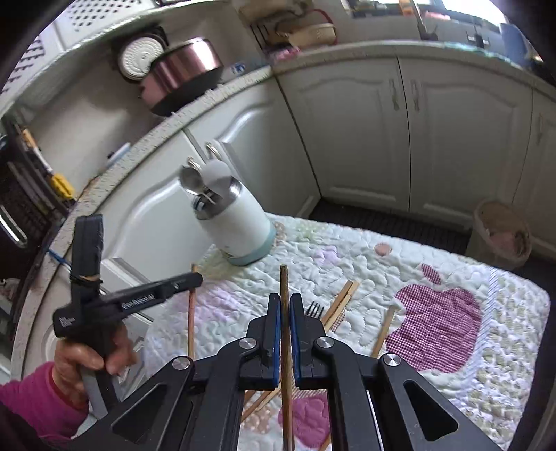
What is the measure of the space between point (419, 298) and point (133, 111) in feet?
3.643

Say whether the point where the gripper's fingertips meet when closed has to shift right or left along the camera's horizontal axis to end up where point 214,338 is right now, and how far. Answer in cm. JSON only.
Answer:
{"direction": "left", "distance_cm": 9.9}

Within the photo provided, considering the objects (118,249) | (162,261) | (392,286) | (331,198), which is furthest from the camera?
(331,198)

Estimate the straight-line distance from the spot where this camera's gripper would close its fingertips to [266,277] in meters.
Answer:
0.203

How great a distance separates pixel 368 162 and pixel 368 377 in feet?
2.819

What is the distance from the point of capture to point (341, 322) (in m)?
0.245

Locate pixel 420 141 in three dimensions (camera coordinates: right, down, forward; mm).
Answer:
(476, -354, 544)

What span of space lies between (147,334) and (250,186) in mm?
546

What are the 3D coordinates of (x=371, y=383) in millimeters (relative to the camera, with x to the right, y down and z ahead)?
(33, 50, 61)

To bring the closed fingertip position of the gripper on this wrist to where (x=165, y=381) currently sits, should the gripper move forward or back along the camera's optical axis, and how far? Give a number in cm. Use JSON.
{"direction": "back", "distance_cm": 7.7}

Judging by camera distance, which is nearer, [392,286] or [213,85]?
[392,286]

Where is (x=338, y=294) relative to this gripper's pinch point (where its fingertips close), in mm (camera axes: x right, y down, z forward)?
(75, 25, 134)

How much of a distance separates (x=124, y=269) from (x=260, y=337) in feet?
1.696

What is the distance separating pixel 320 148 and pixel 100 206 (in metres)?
0.826

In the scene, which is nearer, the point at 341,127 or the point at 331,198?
the point at 341,127

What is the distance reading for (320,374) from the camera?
65 mm

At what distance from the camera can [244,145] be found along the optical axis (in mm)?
634

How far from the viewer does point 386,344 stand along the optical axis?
0.206 meters

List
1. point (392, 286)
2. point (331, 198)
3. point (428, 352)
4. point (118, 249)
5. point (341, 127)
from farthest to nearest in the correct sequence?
point (331, 198)
point (341, 127)
point (118, 249)
point (392, 286)
point (428, 352)

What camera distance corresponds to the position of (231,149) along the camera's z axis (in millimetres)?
601

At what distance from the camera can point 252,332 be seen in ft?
0.291

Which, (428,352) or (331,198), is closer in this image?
(428,352)

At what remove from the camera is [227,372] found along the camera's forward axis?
0.201ft

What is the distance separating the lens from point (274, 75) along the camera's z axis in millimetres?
613

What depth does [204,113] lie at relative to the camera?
48.5 centimetres

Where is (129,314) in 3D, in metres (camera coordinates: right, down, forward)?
(-0.125, 0.057, 0.140)

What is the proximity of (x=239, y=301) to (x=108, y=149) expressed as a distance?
2.813ft
